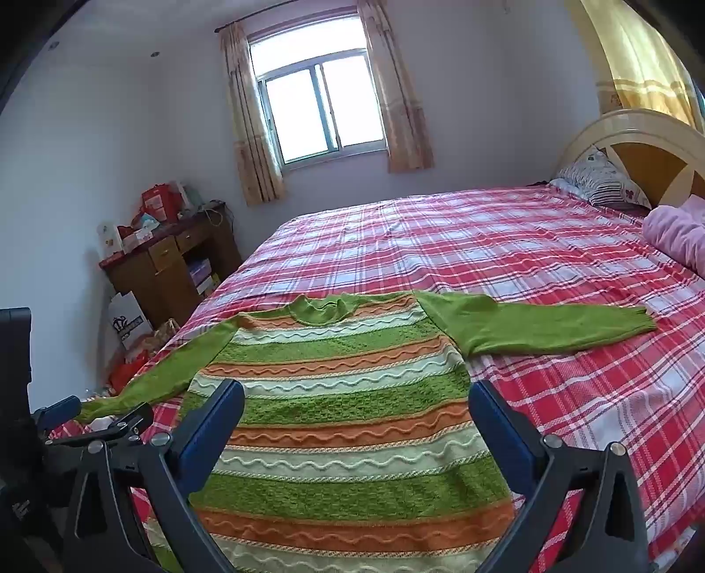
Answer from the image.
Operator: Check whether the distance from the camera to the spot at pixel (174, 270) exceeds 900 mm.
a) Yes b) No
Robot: a
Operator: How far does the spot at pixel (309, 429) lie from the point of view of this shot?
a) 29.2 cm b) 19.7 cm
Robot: a
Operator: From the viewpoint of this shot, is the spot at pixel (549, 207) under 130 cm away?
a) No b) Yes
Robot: b
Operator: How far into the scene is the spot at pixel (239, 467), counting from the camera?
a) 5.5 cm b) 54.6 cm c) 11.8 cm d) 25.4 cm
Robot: d
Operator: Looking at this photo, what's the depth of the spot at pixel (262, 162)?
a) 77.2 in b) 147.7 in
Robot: a
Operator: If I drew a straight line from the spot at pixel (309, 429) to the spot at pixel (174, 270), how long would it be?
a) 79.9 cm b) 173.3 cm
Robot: b
